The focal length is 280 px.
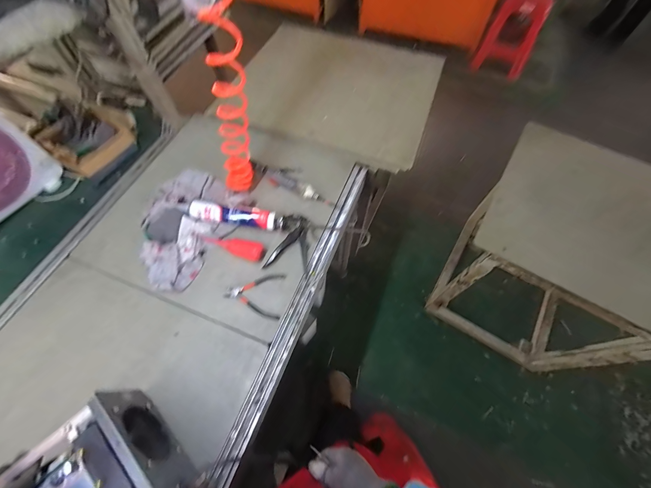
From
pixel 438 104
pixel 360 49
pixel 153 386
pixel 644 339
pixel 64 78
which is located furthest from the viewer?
pixel 438 104

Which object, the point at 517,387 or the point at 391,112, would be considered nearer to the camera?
the point at 391,112

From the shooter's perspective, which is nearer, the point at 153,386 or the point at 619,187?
the point at 153,386

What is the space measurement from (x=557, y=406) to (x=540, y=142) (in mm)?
1214

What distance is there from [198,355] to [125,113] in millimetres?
865

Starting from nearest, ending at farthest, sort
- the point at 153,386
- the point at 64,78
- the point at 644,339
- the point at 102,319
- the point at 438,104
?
the point at 153,386 < the point at 102,319 < the point at 644,339 < the point at 64,78 < the point at 438,104

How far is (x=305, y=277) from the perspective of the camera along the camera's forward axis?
733mm

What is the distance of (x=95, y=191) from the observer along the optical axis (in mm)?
880

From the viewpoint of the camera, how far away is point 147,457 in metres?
0.458

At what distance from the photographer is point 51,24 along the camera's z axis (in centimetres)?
61.2

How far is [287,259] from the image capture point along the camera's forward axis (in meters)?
0.745

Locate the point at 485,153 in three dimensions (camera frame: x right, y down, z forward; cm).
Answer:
(111.7, -63.2, 198.7)

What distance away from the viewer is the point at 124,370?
62.6cm

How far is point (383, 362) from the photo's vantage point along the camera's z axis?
1478mm

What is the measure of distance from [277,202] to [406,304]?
1.029 metres

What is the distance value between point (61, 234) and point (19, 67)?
0.845 metres

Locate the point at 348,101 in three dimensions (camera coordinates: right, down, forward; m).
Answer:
(0.081, -0.505, 1.005)

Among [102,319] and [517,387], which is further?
[517,387]

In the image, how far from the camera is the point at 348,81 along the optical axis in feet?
3.416

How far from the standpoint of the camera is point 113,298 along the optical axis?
0.710 metres

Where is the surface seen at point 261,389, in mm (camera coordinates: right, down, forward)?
(-140, 316, 619)

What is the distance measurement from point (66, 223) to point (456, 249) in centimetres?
165.0

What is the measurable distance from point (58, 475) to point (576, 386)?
1.886 m
